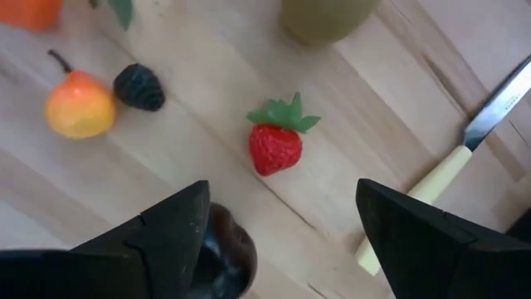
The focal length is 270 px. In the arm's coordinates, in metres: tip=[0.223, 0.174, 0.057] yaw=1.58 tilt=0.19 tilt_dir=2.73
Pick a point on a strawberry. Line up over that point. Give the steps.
Strawberry: pixel (276, 143)
Going straight down, the gripper lands at: (277, 167)
Offset right in the image ≈ 0.000 m
Offset up in the image ≈ 0.013 m
Image right, in the arm's axes = (cos(yaw), sin(yaw)) = (cos(1.58), sin(1.58)) = (-0.009, 1.000)
Image up, in the arm's axes = (-sin(yaw), cos(yaw)) = (-1.000, -0.009)
Move = offset right × image right + offset up × image up = 0.000 × (-0.009, 1.000) + 0.013 × (-1.000, -0.009) = (-0.013, 0.000) m
Target = tip + move = (0.223, 0.174) + (-0.013, 0.000) = (0.210, 0.174) m
Distance to move = √((-0.013)² + 0.000²) = 0.013 m
Lined up before the move (within 0.02 m)? 0.013 < 0.02, so yes
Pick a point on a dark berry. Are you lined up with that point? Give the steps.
Dark berry: pixel (138, 86)
Going straight down, the gripper lands at: (277, 167)
Offset right in the image ≈ -0.073 m
Offset up in the image ≈ 0.044 m
Image right, in the arm's axes = (cos(yaw), sin(yaw)) = (cos(1.58), sin(1.58)) = (-0.009, 1.000)
Image up, in the arm's axes = (-sin(yaw), cos(yaw)) = (-1.000, -0.009)
Move = offset right × image right + offset up × image up = -0.073 × (-0.009, 1.000) + 0.044 × (-1.000, -0.009) = (-0.043, -0.073) m
Target = tip + move = (0.223, 0.174) + (-0.043, -0.073) = (0.180, 0.101) m
Distance to move = √((-0.043)² + (-0.073)²) = 0.085 m
Lined up (within 0.02 m)? 0.085 ≥ 0.02, so no
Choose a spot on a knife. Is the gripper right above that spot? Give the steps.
Knife: pixel (452, 158)
Going straight down, the gripper lands at: (277, 167)
Offset right in the image ≈ 0.126 m
Offset up in the image ≈ -0.003 m
Image right, in the arm's axes = (cos(yaw), sin(yaw)) = (cos(1.58), sin(1.58)) = (-0.009, 1.000)
Image up, in the arm's axes = (-sin(yaw), cos(yaw)) = (-1.000, -0.009)
Move = offset right × image right + offset up × image up = 0.126 × (-0.009, 1.000) + (-0.003) × (-1.000, -0.009) = (0.002, 0.126) m
Target = tip + move = (0.223, 0.174) + (0.002, 0.126) = (0.225, 0.300) m
Distance to move = √(0.002² + 0.126²) = 0.126 m
Lined up (within 0.02 m)? 0.126 ≥ 0.02, so no
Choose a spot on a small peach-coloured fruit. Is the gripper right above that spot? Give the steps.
Small peach-coloured fruit: pixel (79, 104)
Going straight down, the gripper lands at: (277, 167)
Offset right in the image ≈ -0.100 m
Offset up in the image ≈ 0.035 m
Image right, in the arm's axes = (cos(yaw), sin(yaw)) = (cos(1.58), sin(1.58)) = (-0.009, 1.000)
Image up, in the arm's axes = (-sin(yaw), cos(yaw)) = (-1.000, -0.009)
Move = offset right × image right + offset up × image up = -0.100 × (-0.009, 1.000) + 0.035 × (-1.000, -0.009) = (-0.034, -0.100) m
Target = tip + move = (0.223, 0.174) + (-0.034, -0.100) = (0.189, 0.074) m
Distance to move = √((-0.034)² + (-0.100)²) = 0.106 m
Lined up (within 0.02 m)? 0.106 ≥ 0.02, so no
